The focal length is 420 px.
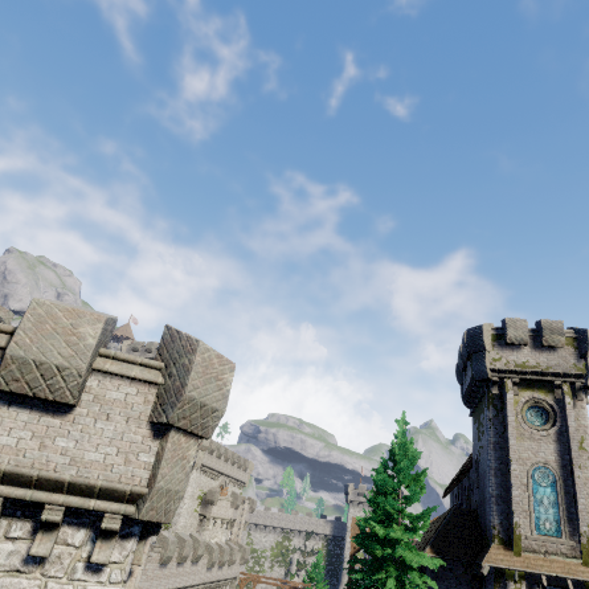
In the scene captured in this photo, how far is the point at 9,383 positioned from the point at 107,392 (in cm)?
162

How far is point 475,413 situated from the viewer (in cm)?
2947

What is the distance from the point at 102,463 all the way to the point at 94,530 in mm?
1254

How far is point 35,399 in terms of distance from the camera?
810 cm

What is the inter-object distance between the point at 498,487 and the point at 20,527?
2419cm

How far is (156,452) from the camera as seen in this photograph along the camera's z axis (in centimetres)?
836

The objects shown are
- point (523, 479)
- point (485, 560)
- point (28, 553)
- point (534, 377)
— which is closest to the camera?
point (28, 553)

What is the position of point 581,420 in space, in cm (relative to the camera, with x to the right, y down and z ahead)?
(1755, 780, 2424)

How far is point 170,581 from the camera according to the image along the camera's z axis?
3379cm

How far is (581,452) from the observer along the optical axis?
2333cm

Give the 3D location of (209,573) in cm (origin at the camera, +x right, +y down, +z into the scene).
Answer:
(-841, 2828, 4086)

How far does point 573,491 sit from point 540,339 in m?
9.29

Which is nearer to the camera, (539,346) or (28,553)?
(28,553)

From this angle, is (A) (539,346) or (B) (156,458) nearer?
(B) (156,458)

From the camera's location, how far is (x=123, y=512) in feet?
25.6

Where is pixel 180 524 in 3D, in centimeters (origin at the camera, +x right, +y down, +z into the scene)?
(-1401, 2897, 5132)

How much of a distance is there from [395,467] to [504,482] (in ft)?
21.9

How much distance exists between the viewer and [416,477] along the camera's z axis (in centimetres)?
2392

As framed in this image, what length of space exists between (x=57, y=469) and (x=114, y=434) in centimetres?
107

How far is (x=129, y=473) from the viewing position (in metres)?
8.06

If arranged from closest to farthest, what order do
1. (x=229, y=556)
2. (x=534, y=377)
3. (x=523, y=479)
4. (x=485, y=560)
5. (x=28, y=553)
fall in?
(x=28, y=553) → (x=485, y=560) → (x=523, y=479) → (x=534, y=377) → (x=229, y=556)

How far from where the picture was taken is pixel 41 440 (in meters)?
7.92

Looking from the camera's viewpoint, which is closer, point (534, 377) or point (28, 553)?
point (28, 553)
